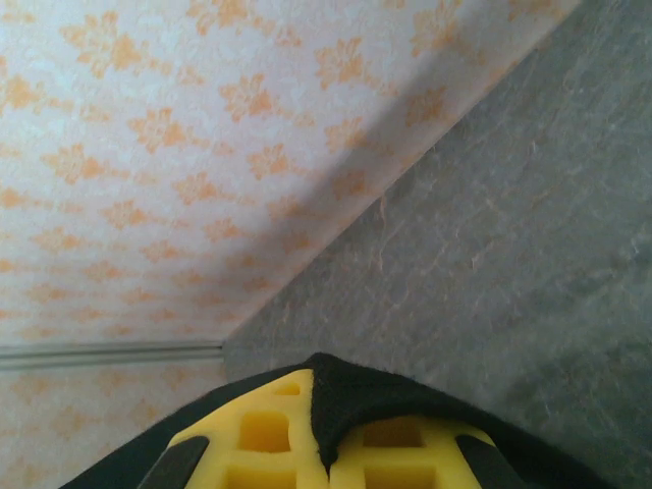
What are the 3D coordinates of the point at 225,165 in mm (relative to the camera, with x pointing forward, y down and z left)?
(451, -86, 118)

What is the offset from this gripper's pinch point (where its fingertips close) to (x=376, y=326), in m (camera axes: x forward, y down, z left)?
(0.424, 0.076, -0.060)

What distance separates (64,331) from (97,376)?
0.418ft

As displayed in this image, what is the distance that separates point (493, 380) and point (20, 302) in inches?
25.27

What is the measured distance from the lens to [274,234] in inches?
23.36

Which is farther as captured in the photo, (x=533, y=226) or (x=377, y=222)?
(x=377, y=222)

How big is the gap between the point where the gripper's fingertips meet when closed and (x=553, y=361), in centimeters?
32.4

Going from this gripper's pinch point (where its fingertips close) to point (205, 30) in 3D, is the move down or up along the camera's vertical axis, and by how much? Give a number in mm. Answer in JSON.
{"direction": "up", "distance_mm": 205}

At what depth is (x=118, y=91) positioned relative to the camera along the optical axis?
1.123 ft

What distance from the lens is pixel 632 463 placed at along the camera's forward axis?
0.294m

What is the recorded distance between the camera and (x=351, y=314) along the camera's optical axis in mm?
556

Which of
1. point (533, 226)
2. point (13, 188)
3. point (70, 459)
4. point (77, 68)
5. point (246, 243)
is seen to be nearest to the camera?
point (77, 68)

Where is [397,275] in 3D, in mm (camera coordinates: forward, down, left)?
(499, 43, -85)

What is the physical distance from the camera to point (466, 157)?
0.439 m

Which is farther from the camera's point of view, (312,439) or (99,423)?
(99,423)

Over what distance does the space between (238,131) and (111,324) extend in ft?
1.629

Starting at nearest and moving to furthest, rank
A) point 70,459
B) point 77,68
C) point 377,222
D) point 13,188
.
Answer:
point 77,68 < point 13,188 < point 377,222 < point 70,459

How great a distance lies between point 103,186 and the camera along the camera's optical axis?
432 mm

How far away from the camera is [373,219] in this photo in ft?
1.787

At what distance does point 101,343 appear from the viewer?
2.516 feet

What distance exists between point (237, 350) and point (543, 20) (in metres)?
0.736

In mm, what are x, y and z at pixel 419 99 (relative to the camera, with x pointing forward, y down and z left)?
(435, -155, -98)

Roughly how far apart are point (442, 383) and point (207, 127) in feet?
1.197

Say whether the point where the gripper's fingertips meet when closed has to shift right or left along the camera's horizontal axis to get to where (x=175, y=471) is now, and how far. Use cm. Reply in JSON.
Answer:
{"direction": "left", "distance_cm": 2.2}

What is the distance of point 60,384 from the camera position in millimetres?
719

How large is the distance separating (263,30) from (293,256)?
385mm

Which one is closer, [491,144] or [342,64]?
[342,64]
